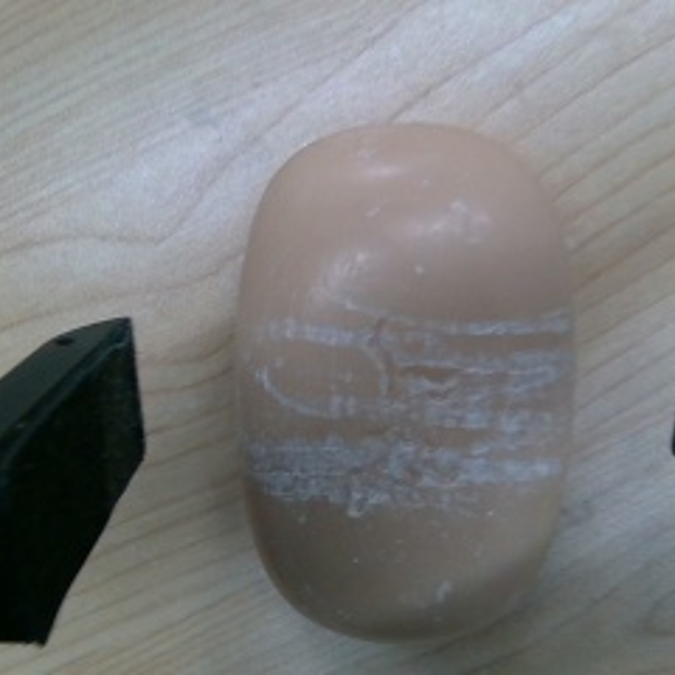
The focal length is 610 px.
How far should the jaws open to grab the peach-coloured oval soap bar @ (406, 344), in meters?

0.054 meters.

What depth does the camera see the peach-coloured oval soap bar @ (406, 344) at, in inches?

3.7 inches.

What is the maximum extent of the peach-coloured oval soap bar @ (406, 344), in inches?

3.4 inches.

